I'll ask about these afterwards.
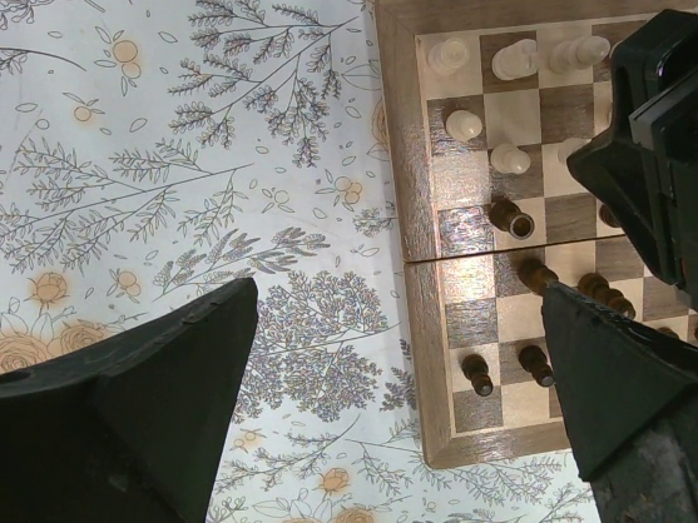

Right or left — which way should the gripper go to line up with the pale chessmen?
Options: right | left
right

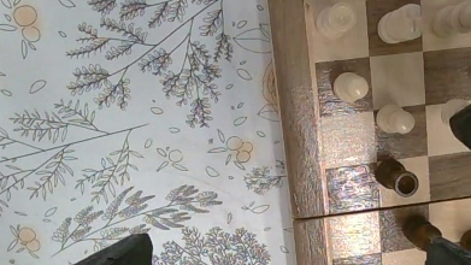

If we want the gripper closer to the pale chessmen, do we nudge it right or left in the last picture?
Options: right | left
right

